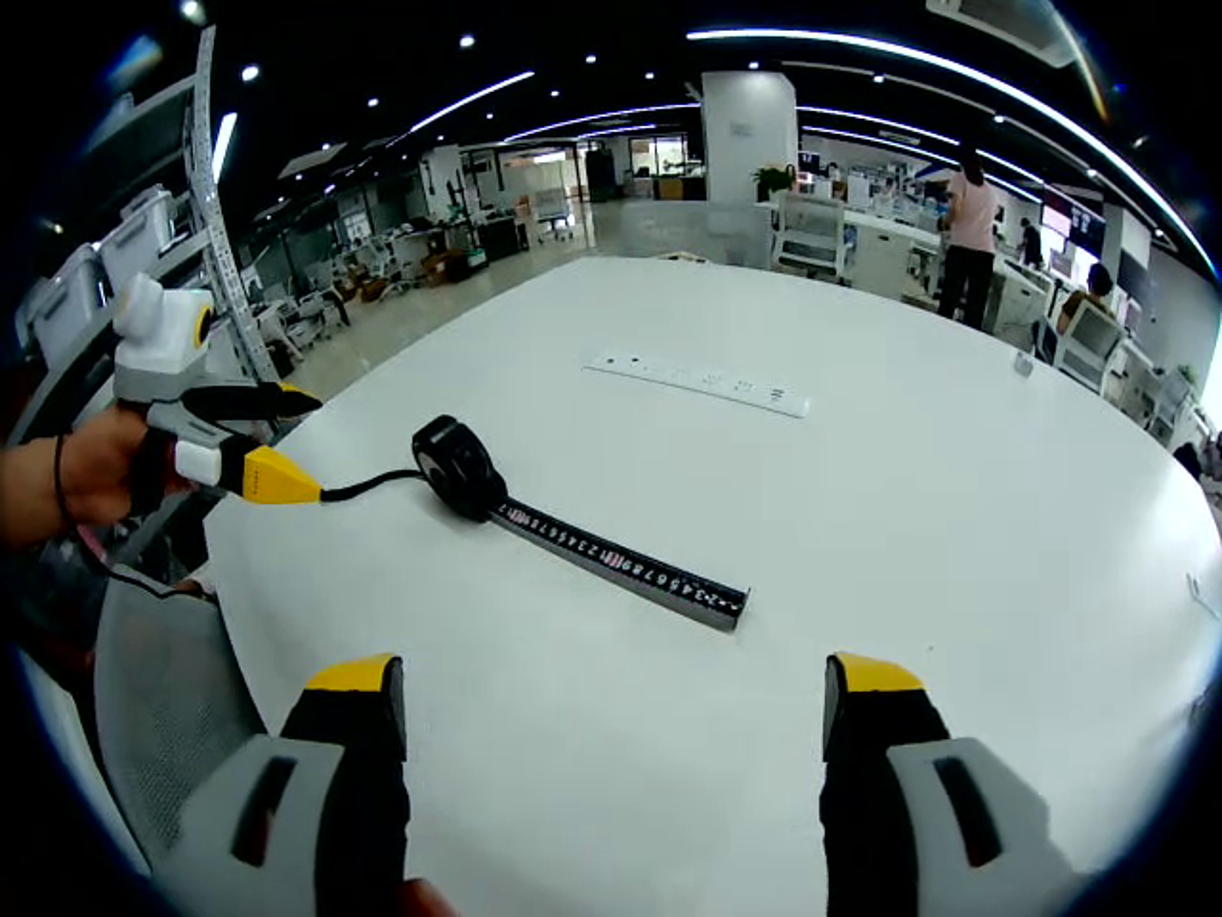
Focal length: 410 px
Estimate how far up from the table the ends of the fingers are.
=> 5.2 in.
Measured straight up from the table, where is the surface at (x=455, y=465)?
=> 2.4 in.
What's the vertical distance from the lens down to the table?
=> 10.4 in.
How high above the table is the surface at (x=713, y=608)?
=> 0.6 in.
